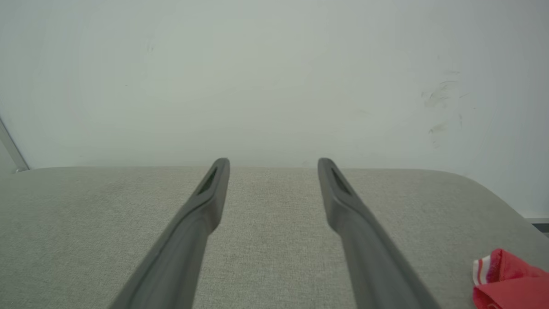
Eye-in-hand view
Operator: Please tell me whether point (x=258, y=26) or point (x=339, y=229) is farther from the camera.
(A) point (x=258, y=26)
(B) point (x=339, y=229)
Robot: A
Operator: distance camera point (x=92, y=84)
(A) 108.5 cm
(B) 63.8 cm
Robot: B
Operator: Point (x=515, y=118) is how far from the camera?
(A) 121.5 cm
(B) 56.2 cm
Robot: B
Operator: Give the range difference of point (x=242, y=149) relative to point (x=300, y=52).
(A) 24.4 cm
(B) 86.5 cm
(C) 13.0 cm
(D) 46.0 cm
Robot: C
